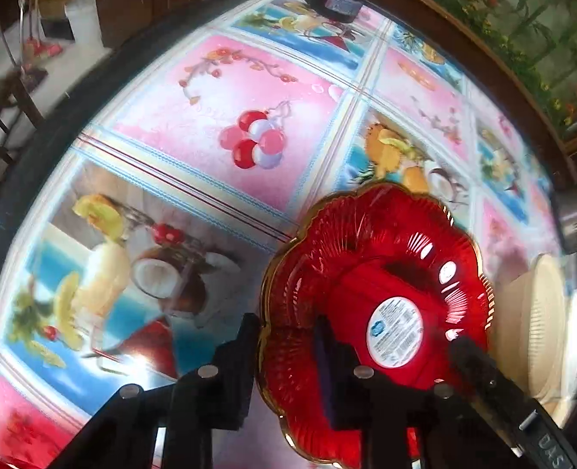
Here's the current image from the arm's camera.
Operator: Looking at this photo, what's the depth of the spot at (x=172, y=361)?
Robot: about 10.8 centimeters
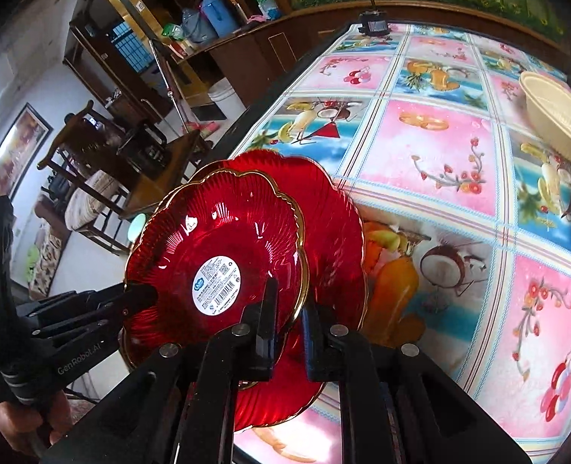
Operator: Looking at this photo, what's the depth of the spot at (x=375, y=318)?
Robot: about 13.1 centimeters
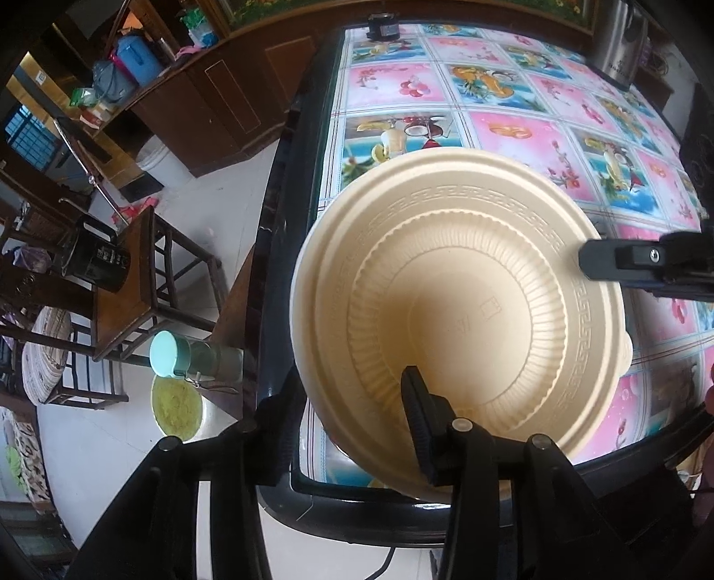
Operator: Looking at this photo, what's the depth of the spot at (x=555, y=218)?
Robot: about 10.0 centimeters
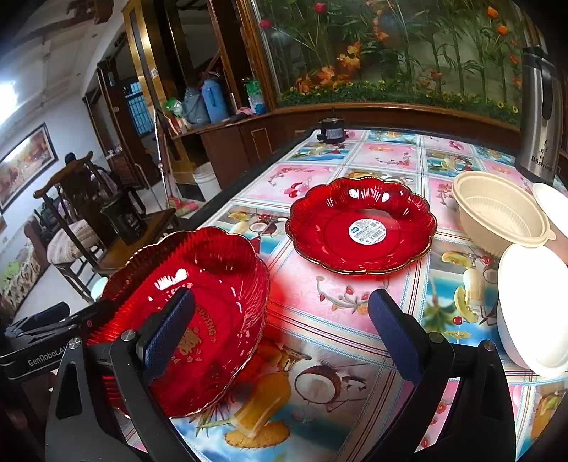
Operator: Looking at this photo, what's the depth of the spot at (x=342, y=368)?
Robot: about 13.1 centimeters
